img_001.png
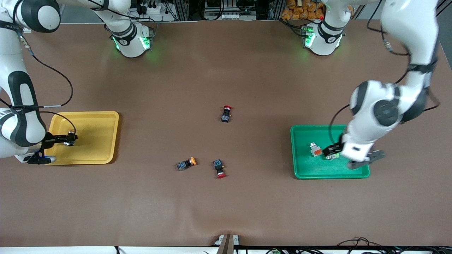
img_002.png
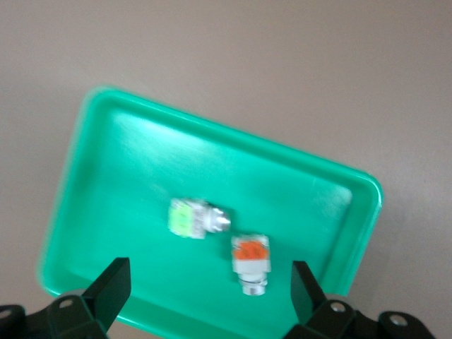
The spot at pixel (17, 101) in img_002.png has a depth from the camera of 32.4 centimetres.
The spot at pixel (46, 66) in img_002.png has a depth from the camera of 31.8 centimetres.
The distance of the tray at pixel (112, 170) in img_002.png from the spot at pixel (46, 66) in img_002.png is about 14.4 centimetres.
